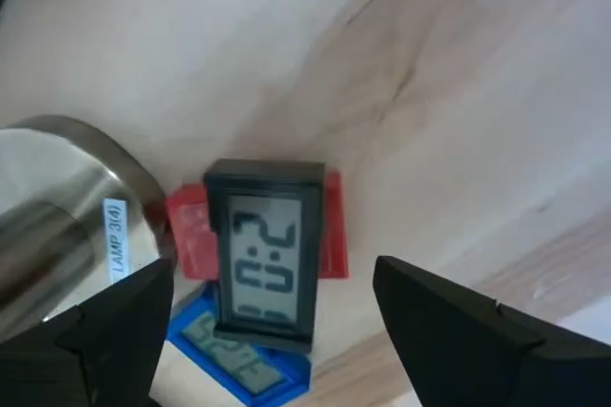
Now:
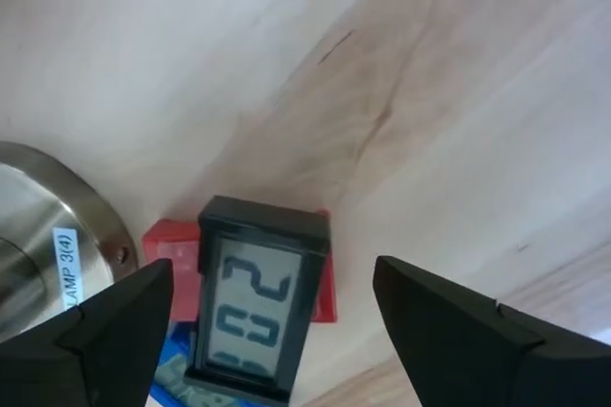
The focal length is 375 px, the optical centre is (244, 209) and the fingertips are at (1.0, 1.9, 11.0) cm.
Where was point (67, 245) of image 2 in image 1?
[116, 214]
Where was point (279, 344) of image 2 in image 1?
[295, 290]
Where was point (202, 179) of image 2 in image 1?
[229, 144]
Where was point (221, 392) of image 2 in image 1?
[249, 341]
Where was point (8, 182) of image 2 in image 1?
[57, 152]
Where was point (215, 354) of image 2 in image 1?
[238, 307]
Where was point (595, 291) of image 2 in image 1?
out of view
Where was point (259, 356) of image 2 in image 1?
[279, 304]
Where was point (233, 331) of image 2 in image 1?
[251, 283]
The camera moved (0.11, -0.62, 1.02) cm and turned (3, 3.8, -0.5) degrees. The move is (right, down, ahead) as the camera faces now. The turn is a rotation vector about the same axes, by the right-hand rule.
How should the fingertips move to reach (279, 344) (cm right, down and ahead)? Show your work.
Match in image 1: (295, 290)
Lens distortion: small
Corrected for the turn = (295, 290) rotated by (-3, -3.8, 0.5) degrees = (270, 311)
Disparity in y = 311 - 344 = -33 px
Pixels from centre = 311 - 209 = 102 px
Depth = (focal length * move down - pixels from centre * move ahead) / disparity = (375 * (-0.62) - 102 * 1.02) / (-33) = (-232.5 - 104.04) / (-33) = -336.54 / (-33) = 10.2 cm
Right of the camera = (x - centre x) * depth / focal length = (279 - 244) * 10.2 / 375 = 1.0 cm
Down from the camera = (y - centre y) * depth / focal length = (344 - 209) * 10.2 / 375 = 3.7 cm
From the fingertips = (right, down, depth) - fingertips = (1.0, 3.7, 10.2) - (1.0, 1.9, 11.0) = (0.0, 1.8, -0.8) cm
Between the fingers? maybe
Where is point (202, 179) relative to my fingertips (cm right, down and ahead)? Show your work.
Match in image 1: (229, 144)
Lens distortion: small
Corrected for the turn = (229, 144) rotated by (-3, -3.8, 0.5) degrees = (205, 164)
Disparity in y = 164 - 179 = -15 px
Pixels from centre = 164 - 209 = -45 px
Depth = (focal length * move down - pixels from centre * move ahead) / disparity = (375 * (-0.62) - (-45) * 1.02) / (-15) = (-232.5 - (-45.9)) / (-15) = -186.6 / (-15) = 12.4 cm
Right of the camera = (x - centre x) * depth / focal length = (202 - 244) * 12.4 / 375 = -1.4 cm
Down from the camera = (y - centre y) * depth / focal length = (179 - 209) * 12.4 / 375 = -1.0 cm
From the fingertips = (right, down, depth) - fingertips = (-1.4, -1.0, 12.4) - (1.0, 1.9, 11.0) = (-2.4, -2.9, 1.4) cm
Between the fingers? no
